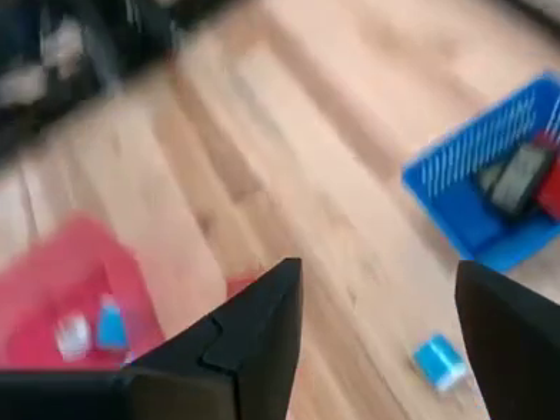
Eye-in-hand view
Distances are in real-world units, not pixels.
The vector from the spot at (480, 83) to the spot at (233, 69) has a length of 12.0in.
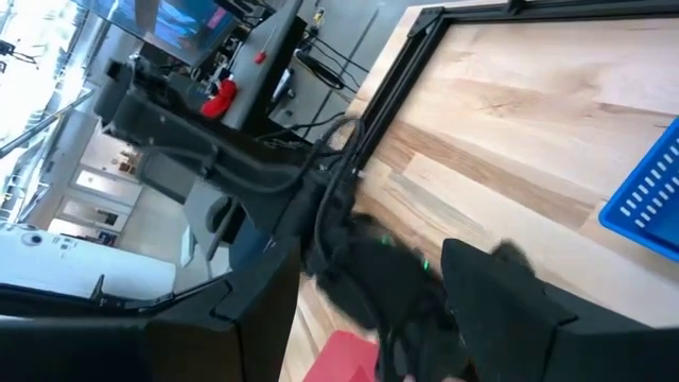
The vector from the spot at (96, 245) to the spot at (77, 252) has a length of 6.8in.
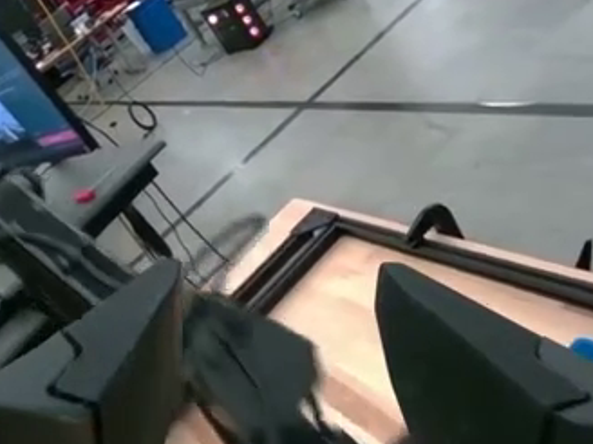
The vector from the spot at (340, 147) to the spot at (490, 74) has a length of 31.7in.
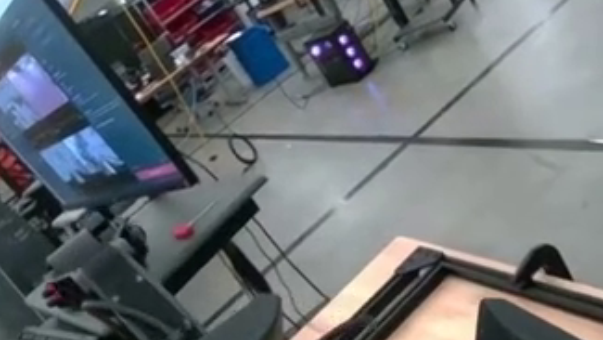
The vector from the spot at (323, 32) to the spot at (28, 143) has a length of 169.2in.
